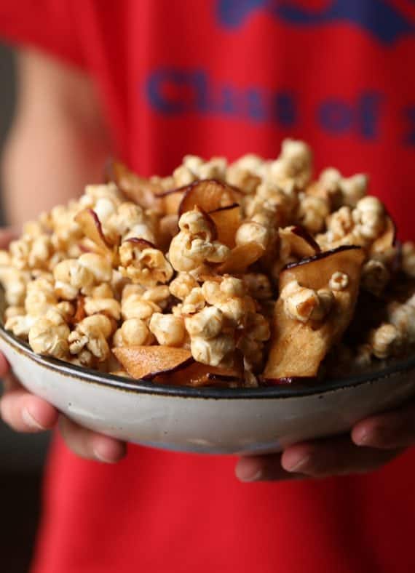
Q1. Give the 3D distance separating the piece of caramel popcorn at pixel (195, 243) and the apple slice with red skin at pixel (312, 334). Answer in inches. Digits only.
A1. 2.7

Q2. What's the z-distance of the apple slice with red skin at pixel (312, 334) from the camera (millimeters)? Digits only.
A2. 547

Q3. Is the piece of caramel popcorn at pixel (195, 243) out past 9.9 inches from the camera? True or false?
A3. True.

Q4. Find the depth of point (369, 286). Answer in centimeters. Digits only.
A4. 60.1

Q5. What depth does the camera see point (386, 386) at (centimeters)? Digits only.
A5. 55.7

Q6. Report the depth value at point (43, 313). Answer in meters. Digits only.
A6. 0.575

